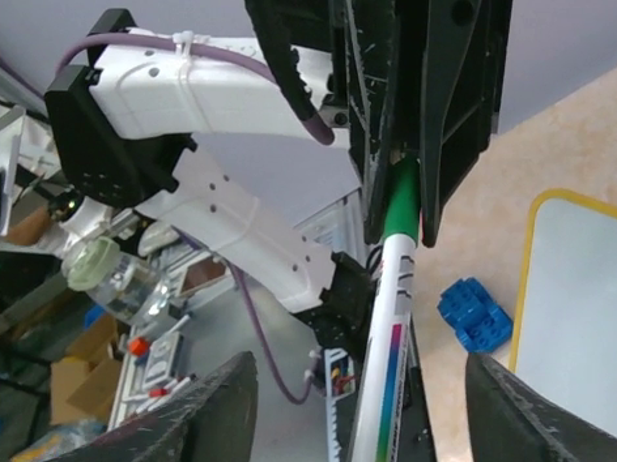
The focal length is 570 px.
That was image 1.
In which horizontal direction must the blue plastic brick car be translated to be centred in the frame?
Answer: Left.
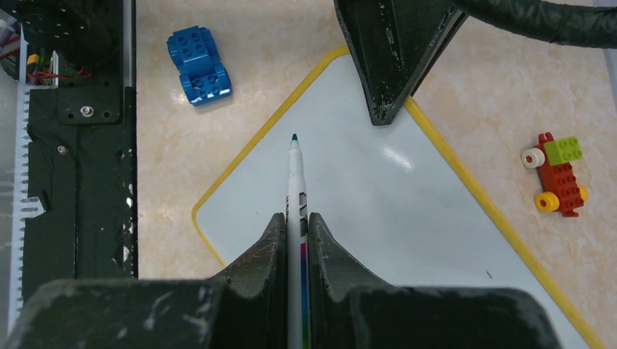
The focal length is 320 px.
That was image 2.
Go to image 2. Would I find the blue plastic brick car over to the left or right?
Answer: Left.
